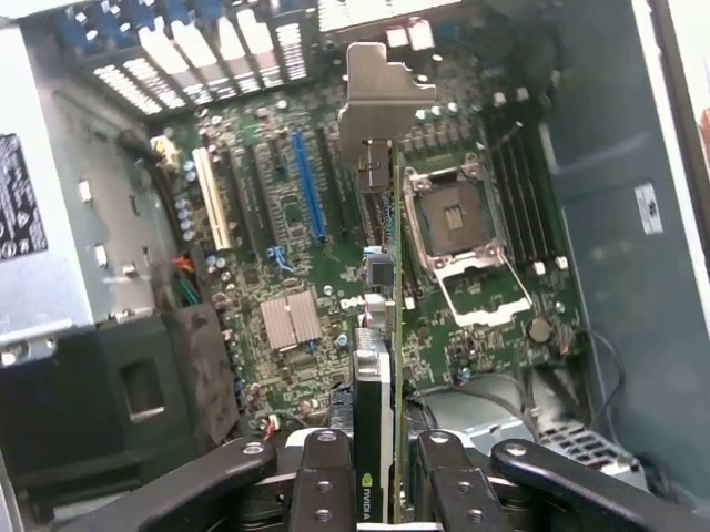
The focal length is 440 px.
Wider than 4 cm? I mean the CPU socket. -> Yep
dist the CPU socket seen at (457, 226) to the motherboard seen at (280, 222) in centimeters? -> Roughly 15.4 cm.
So how far away from us is the motherboard in this picture in centimeters? -> Its depth is about 37.7 cm.
How far off is the CPU socket from whoever took this picture in centimeters? -> I'd say 38.0 cm.
